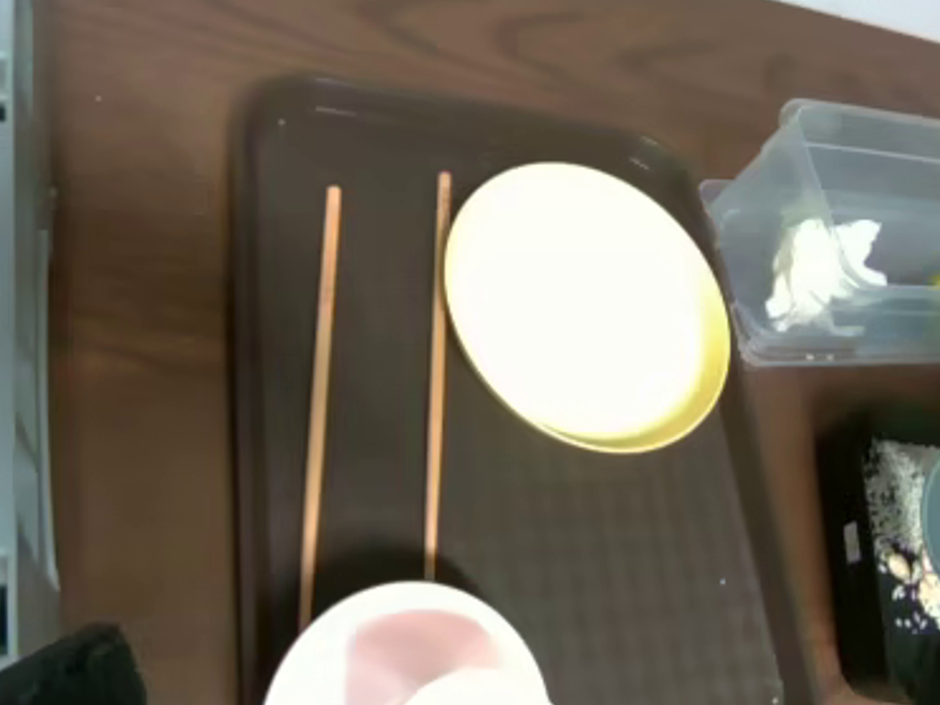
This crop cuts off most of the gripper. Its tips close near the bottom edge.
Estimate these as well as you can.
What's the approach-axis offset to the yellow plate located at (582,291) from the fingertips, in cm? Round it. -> 40
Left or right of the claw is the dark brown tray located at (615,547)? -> right
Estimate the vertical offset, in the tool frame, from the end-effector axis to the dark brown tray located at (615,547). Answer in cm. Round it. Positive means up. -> -20
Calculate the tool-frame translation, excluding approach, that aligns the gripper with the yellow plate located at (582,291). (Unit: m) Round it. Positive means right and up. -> [0.03, -0.10]
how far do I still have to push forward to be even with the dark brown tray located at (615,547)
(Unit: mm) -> 290
